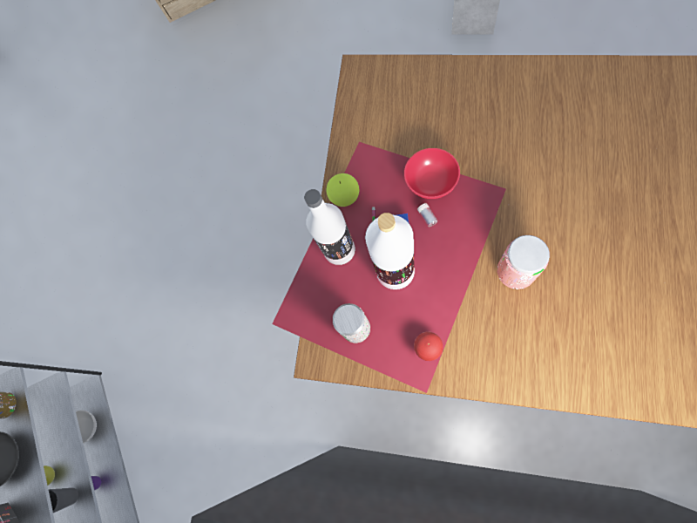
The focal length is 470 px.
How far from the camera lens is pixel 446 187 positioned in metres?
1.127

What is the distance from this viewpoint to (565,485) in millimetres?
1511

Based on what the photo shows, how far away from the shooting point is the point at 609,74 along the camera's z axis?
116.7 centimetres

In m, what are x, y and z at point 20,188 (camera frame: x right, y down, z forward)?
(-1.655, -0.367, 2.386)

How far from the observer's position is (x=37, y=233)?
2293 millimetres

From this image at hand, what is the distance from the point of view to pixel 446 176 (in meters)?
1.140

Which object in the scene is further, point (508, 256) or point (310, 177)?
point (310, 177)

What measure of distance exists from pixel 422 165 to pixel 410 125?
0.408 ft

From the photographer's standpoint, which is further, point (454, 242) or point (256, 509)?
point (454, 242)

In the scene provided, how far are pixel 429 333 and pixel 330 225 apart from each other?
31.3 cm

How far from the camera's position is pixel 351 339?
100.3 centimetres

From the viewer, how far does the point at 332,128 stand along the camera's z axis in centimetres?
123.5

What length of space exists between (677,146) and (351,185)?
75.6 centimetres

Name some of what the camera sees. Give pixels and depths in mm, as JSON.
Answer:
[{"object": "battery", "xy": [427, 214], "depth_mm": 1099}, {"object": "bottle", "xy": [391, 250], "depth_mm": 848}, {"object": "jar", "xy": [523, 261], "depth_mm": 929}]

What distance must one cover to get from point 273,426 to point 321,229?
47.56 inches

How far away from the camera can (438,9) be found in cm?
234.0

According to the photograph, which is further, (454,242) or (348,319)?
(454,242)

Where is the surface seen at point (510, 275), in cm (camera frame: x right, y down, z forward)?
(33.4, 2.8, 97.3)
